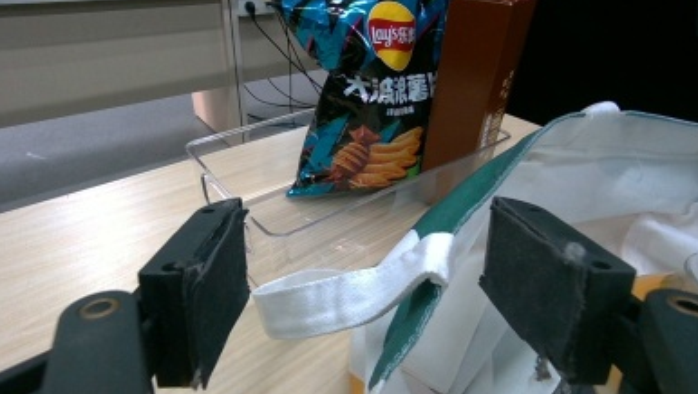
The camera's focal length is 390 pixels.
**Question:** Give the 3D distance separating the spot at (132, 230) and the spot at (395, 82).
**Answer:** I'd say 0.264 m.

**Question:** Which is farther out, the spot at (147, 93) or the spot at (395, 82)?
**Answer:** Looks like the spot at (147, 93).

**Question:** Checking: how far is the spot at (140, 49) from the spot at (31, 279)?
**Answer:** My estimate is 1.222 m.

**Question:** Compared with the spot at (31, 279), is the spot at (132, 230) closer to the camera?
**Answer:** Nope.

**Question:** From the viewpoint of this shot, is the spot at (420, 315) under 0.2 m away?
**Answer:** Yep.

**Question:** Which has the larger depth value, the spot at (140, 49) or the spot at (619, 123)?
**Answer:** The spot at (140, 49) is the farther one.

**Question:** How far is the spot at (147, 93) to the spot at (619, 123)?
**Answer:** That's roughly 1.450 m.

